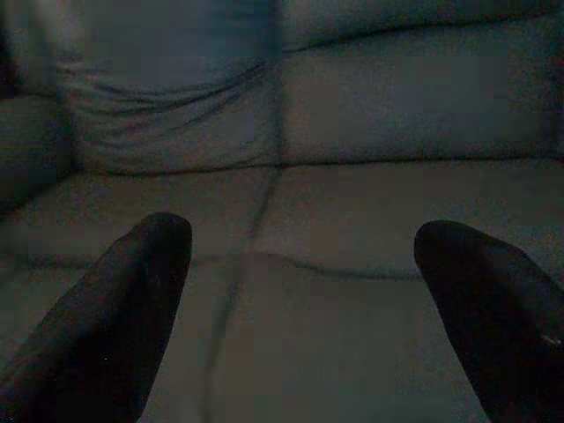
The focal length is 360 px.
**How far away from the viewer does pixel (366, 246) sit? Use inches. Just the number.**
21

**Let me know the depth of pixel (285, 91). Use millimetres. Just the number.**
779

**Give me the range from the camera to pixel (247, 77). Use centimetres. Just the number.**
78

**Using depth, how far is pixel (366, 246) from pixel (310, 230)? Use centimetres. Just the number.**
9

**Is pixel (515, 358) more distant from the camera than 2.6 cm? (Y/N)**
Y.

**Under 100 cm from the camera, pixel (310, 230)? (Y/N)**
Y.

